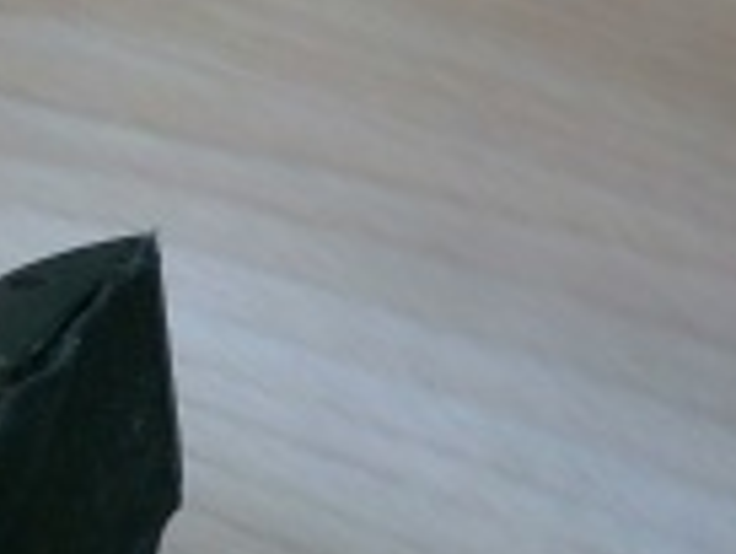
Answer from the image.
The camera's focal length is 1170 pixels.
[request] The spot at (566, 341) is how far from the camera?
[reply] It's 14.1 cm away.
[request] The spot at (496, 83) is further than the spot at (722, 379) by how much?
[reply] The gap is 2.3 cm.
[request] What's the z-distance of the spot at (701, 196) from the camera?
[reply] It's about 14.6 cm away.
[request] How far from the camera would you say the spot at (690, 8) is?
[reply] 15.7 cm, roughly.
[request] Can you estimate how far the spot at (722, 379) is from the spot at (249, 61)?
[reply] I'd say 7.9 cm.
